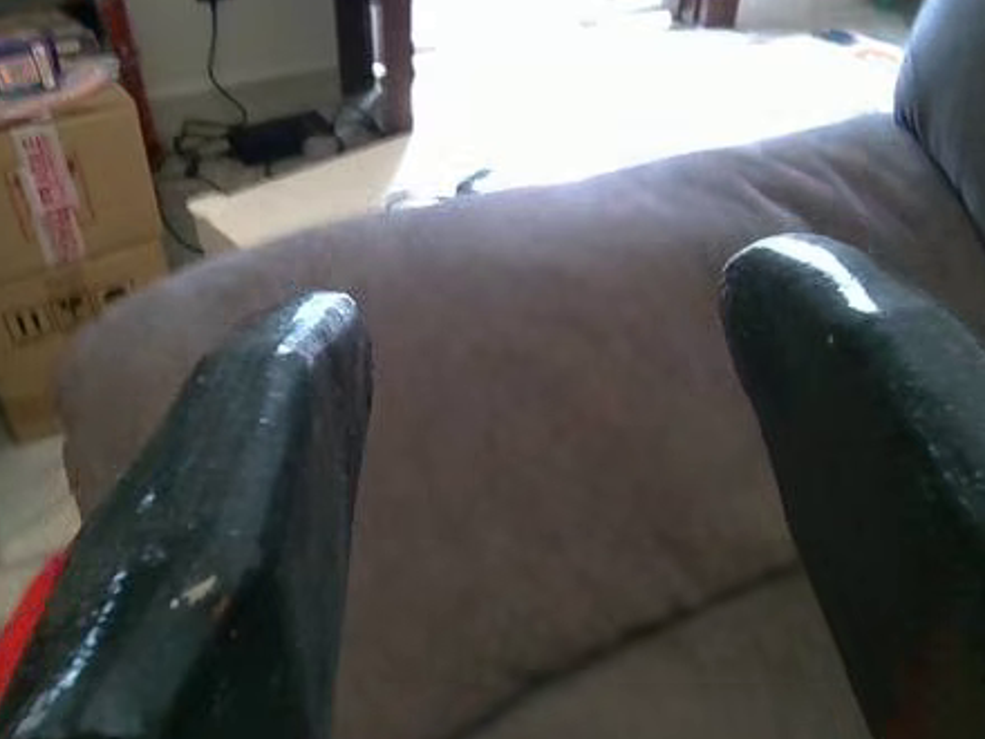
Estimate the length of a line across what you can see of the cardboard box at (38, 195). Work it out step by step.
True size ≈ 16.8 cm
Edge pixels: (22, 123), (55, 265)
Apparent size = √((55 − 22)² + (265 − 123)²) = 146 px
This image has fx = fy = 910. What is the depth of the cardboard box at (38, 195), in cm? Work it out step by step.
Distance = focal length × true size ÷ apparent size = 910 × 16.8 ÷ 146 = 104.7 cm
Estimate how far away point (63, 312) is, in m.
1.094
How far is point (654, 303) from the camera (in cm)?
47.4
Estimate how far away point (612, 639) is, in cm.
43.8
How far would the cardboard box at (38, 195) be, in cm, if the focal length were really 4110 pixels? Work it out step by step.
Distance = focal length × true size ÷ apparent size = 4110 × 16.8 ÷ 146 = 472.9 cm
